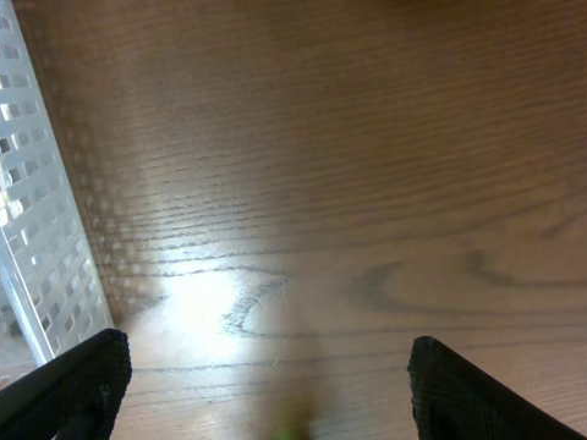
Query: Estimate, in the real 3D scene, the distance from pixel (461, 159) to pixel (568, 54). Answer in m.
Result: About 0.081 m.
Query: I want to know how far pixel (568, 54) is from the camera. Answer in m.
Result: About 0.239 m.
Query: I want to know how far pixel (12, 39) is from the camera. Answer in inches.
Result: About 7.4 in.
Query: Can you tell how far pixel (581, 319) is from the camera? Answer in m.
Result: About 0.311 m.
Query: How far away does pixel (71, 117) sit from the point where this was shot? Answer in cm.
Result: About 21.7 cm.
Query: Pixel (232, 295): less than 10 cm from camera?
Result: No.
